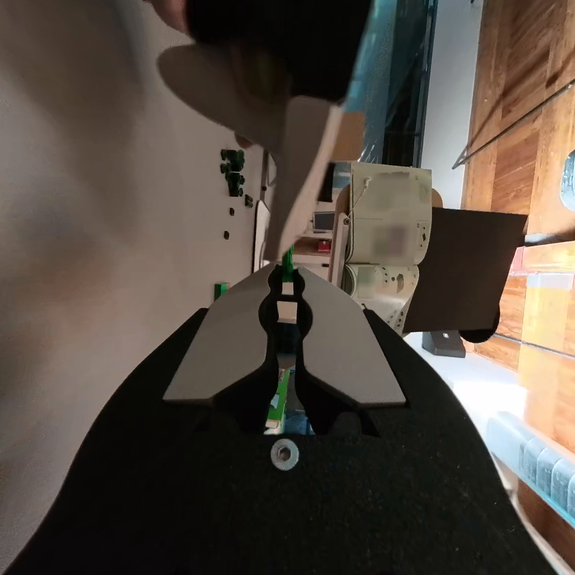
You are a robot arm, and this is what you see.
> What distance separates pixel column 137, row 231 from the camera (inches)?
5.4 in
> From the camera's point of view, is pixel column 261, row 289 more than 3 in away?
Yes
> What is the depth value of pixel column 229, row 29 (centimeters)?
6.9 cm
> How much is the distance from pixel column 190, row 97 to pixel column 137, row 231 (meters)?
0.083 m
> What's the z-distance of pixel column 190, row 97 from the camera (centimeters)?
8.0 cm
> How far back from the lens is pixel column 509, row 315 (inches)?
125.4 in
